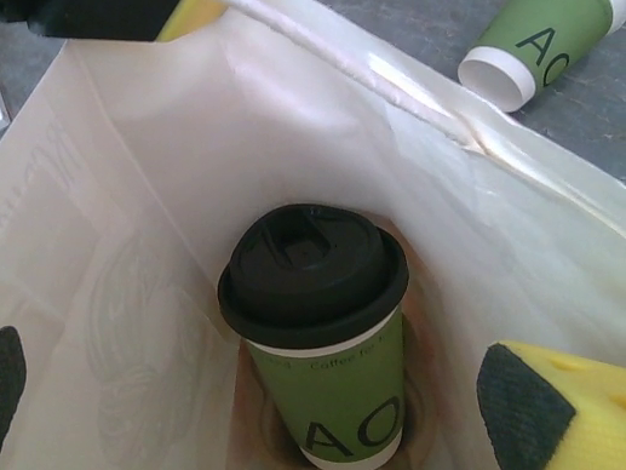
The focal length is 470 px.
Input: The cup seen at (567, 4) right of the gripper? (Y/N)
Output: Y.
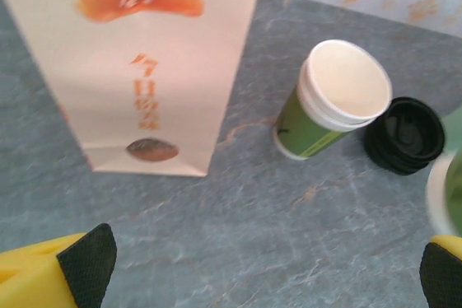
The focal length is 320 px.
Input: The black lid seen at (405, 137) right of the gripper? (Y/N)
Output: Y.
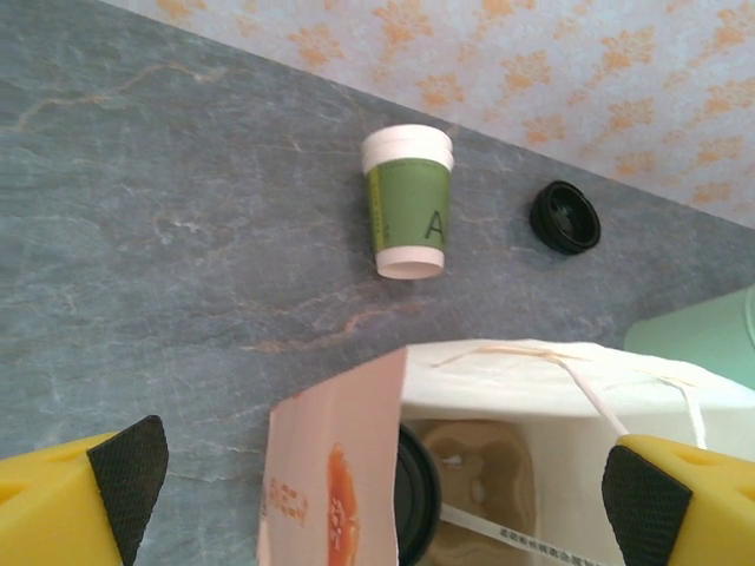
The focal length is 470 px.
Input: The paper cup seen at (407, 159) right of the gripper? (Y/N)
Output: Y.
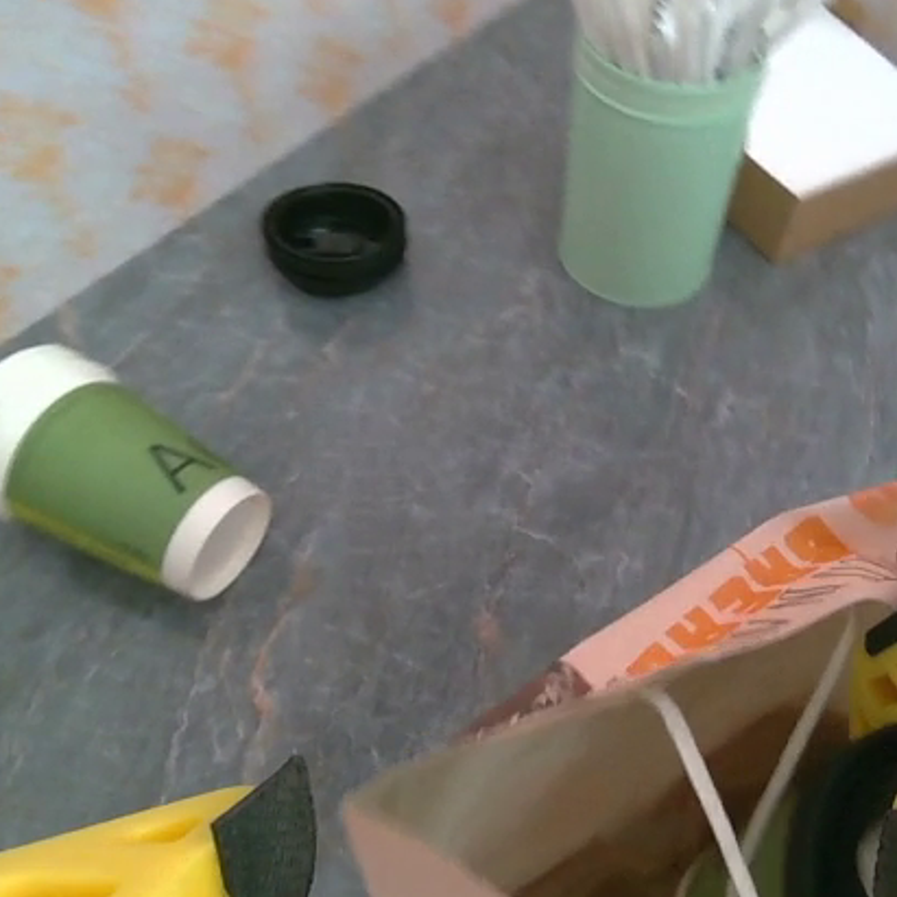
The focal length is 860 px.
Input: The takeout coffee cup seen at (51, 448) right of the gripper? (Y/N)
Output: N.
